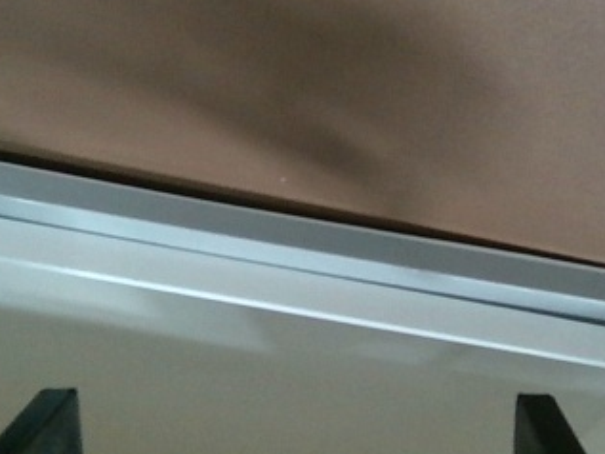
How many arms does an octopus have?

Eight

From where this photo was taken, how far away is the spot at (35, 342)? Reply in plain English.

From the viewpoint of this photo, the spot at (35, 342) is 8.2 inches away.

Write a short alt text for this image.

Gripper fingertips near a slanted silver strip

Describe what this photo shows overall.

A close, slightly blurry view shows a brown surface with soft shadows at the top and a plain greyish-beige surface at the bottom. A shiny silver-grey strip runs between them, sloping down to the right. Two dark gripper fingertips poke in at the bottom corners.

Is the point at (298, 355) less than 14 inches away from where the picture was taken?

Yep

Could you estimate how far the spot at (195, 185) is from the camera? Reply in plain English.

The camera is separated from the spot at (195, 185) by 7.6 inches.

